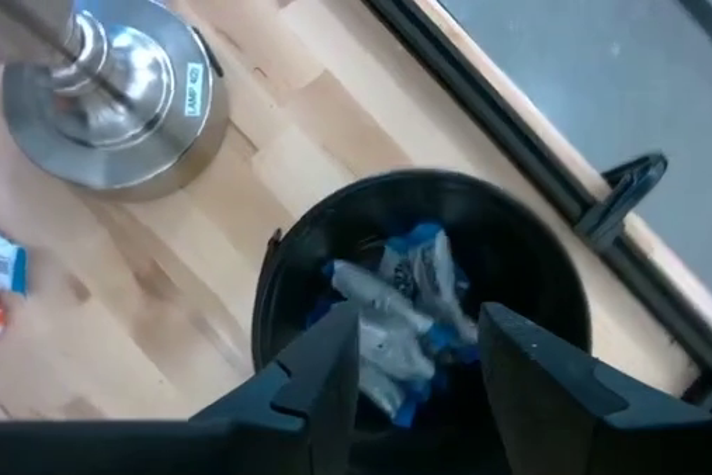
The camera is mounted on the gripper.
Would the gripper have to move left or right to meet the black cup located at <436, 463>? Right
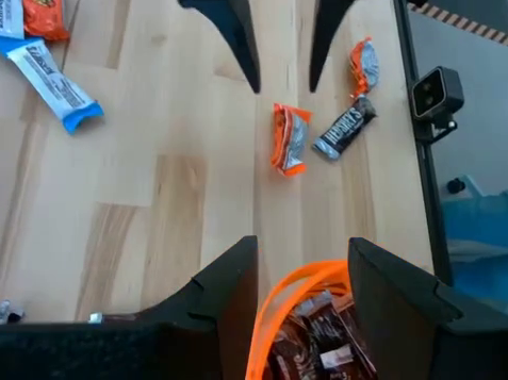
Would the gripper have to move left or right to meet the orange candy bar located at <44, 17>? Left
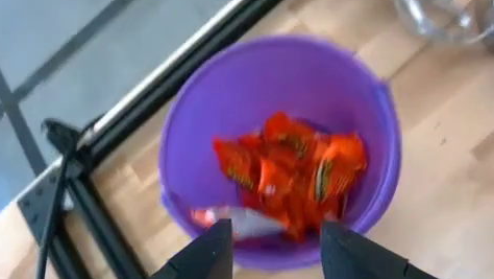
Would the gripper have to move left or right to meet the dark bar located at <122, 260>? Left
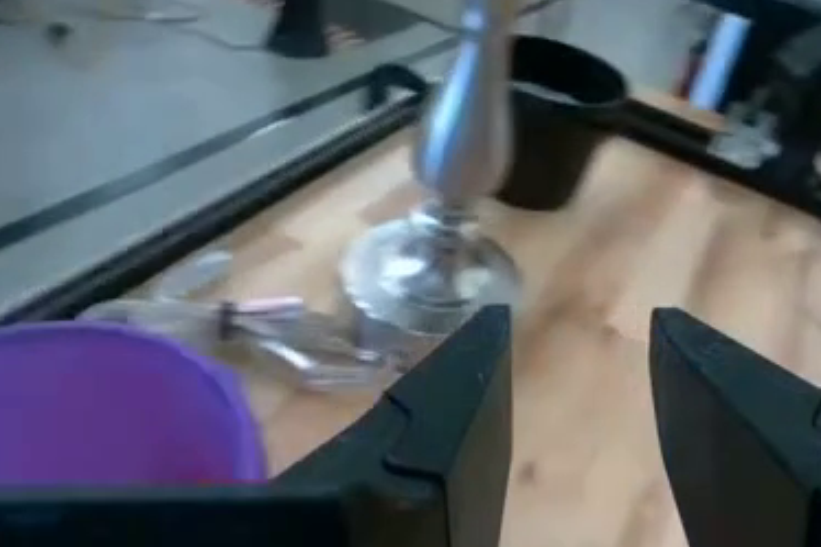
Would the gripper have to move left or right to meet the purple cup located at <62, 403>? Left
